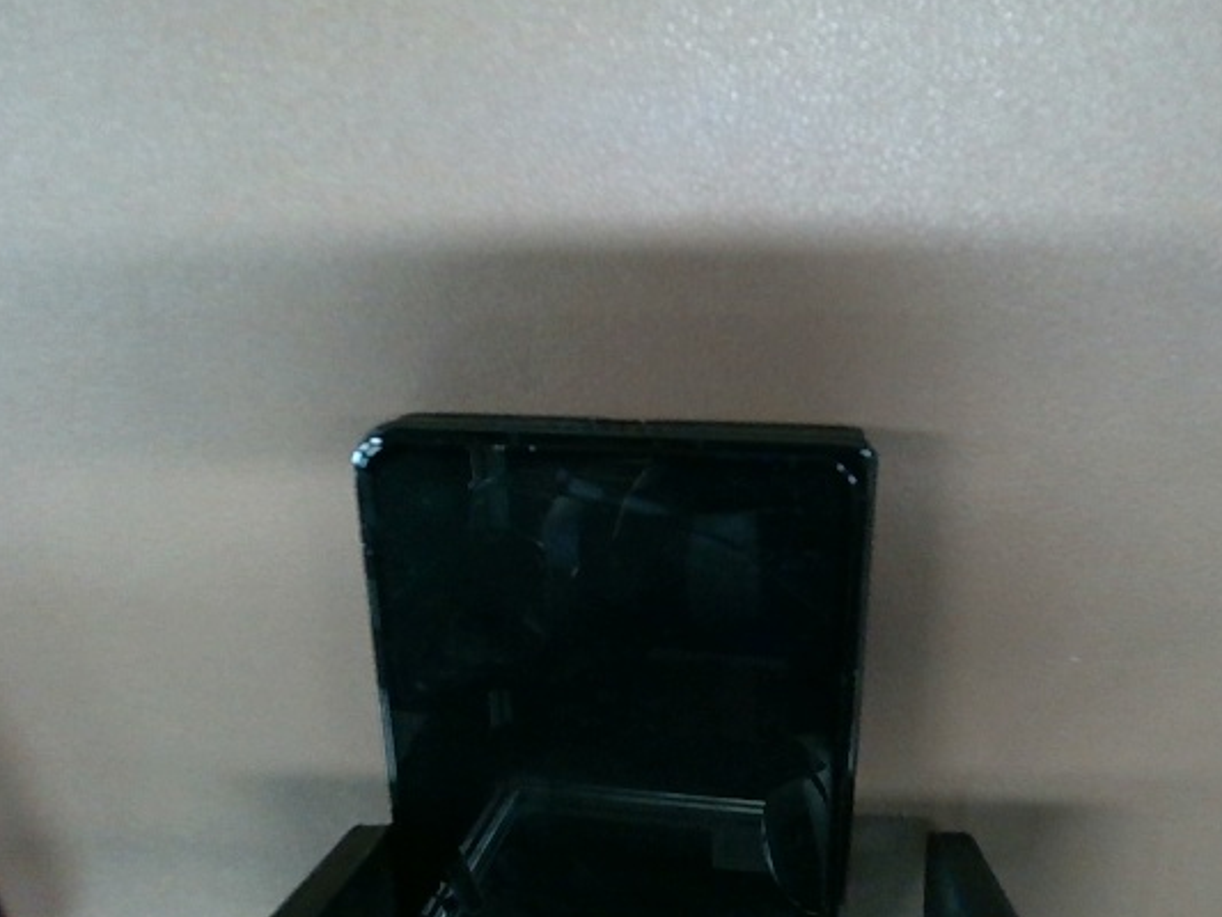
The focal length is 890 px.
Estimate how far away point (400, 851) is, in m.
0.135
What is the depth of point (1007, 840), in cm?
14.4
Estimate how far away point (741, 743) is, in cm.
12.3
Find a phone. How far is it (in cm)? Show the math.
Position in the image: (615, 606)
Edge pixels: (386, 734), (856, 734)
Size in the image = 856 - 386 = 470 px
Actual size: about 6.8 cm
Depth = focal length * actual size / size in the image = 890 * 6.8 / 470 = 12.9 cm
